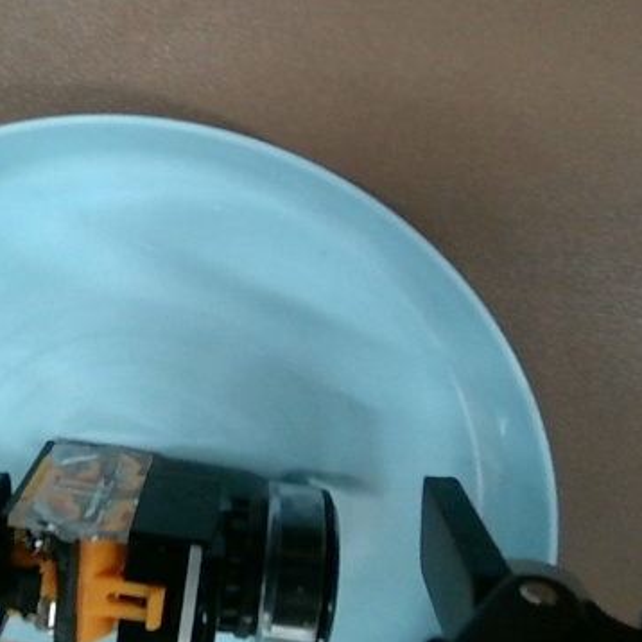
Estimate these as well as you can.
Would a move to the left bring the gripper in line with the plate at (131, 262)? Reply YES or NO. YES
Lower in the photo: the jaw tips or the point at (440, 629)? the point at (440, 629)
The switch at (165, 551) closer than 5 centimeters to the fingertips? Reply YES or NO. YES
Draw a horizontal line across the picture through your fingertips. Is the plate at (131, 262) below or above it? above
